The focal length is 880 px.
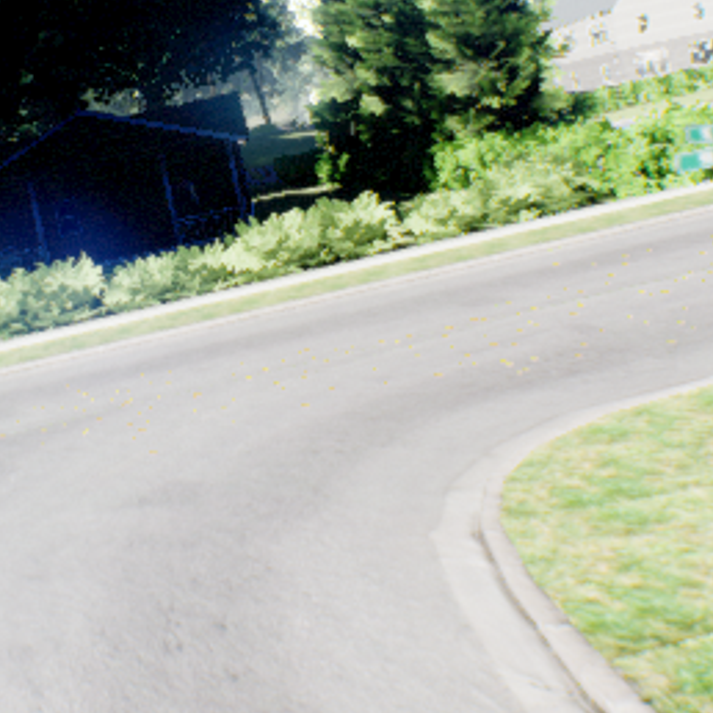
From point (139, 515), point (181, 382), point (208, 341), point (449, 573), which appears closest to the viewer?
point (449, 573)

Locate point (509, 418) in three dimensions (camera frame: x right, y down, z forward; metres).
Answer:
(1.46, 0.54, 9.80)

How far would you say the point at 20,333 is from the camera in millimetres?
19632

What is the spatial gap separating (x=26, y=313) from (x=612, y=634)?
16.4 metres

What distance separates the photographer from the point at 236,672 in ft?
20.2

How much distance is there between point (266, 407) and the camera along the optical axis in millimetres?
11472

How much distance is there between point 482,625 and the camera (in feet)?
20.8

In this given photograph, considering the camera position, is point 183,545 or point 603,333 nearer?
point 183,545

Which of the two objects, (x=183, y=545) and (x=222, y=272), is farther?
(x=222, y=272)

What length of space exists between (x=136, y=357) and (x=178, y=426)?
15.6 ft

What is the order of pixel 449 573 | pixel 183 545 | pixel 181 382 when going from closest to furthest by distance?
pixel 449 573 < pixel 183 545 < pixel 181 382

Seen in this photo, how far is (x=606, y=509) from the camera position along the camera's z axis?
7.42m

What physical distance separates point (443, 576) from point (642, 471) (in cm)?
203

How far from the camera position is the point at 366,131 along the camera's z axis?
42391mm

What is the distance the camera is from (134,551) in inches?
316

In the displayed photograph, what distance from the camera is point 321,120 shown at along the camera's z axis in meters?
46.3

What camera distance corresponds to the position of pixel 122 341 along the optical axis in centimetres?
1677

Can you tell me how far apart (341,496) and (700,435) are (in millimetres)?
3062

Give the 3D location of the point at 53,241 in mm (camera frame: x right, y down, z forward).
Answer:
(-12821, -4747, 35837)

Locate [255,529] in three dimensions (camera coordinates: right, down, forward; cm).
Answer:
(-94, 145, 813)

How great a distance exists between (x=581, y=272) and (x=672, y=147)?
8.54 metres

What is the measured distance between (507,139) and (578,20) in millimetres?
59136

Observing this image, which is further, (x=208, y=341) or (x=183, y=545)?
(x=208, y=341)
